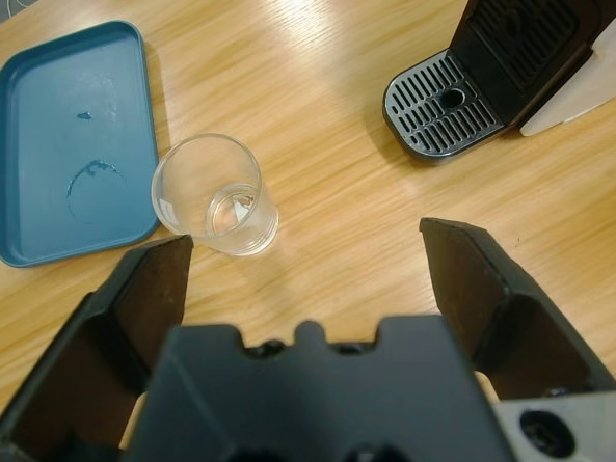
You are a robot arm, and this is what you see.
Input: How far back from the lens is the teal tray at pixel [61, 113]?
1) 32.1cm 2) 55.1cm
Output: 1) 32.1cm
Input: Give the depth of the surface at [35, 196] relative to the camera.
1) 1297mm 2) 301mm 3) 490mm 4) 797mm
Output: 2) 301mm
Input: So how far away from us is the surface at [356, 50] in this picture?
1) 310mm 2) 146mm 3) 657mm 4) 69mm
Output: 1) 310mm
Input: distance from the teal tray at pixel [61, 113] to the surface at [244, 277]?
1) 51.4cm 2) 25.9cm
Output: 2) 25.9cm
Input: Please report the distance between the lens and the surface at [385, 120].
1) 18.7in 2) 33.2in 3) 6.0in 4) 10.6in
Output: 4) 10.6in
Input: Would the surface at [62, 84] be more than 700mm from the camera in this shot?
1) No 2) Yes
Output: 1) No
